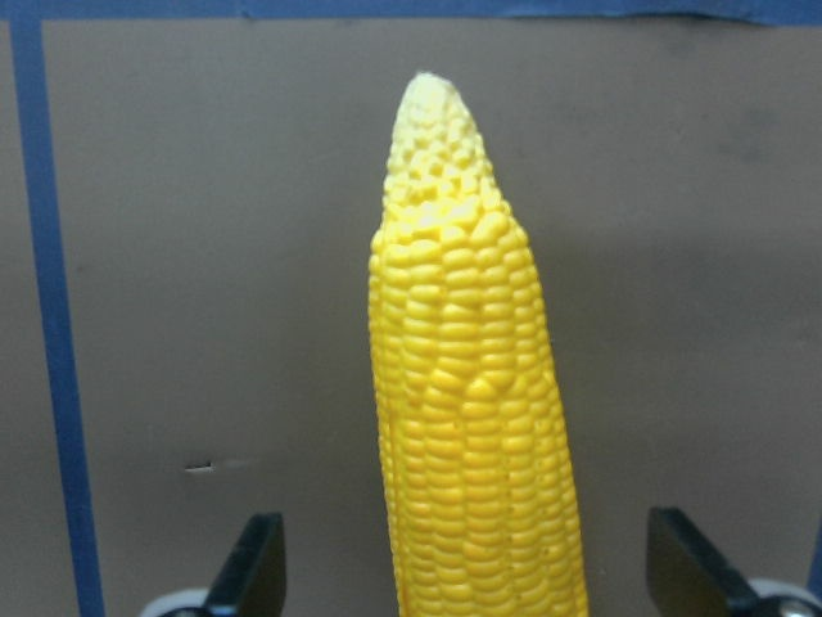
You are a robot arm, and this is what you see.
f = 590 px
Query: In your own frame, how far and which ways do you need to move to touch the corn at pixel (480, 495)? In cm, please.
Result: right by 0.2cm / up by 1.9cm / back by 2.6cm
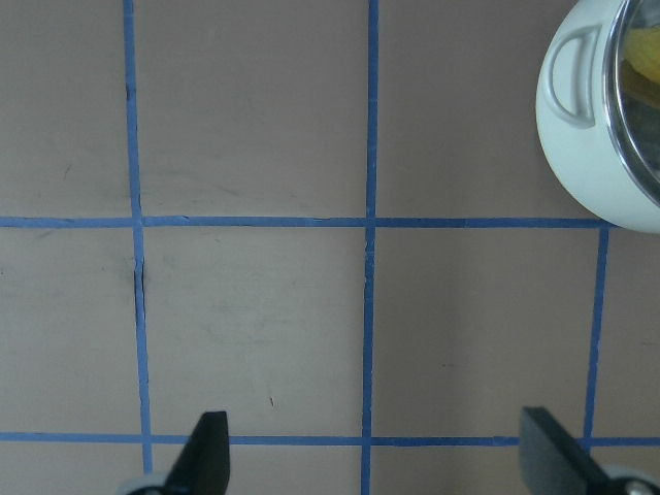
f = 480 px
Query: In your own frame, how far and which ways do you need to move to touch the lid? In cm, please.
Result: right by 25.1cm / up by 18.3cm / forward by 27.7cm
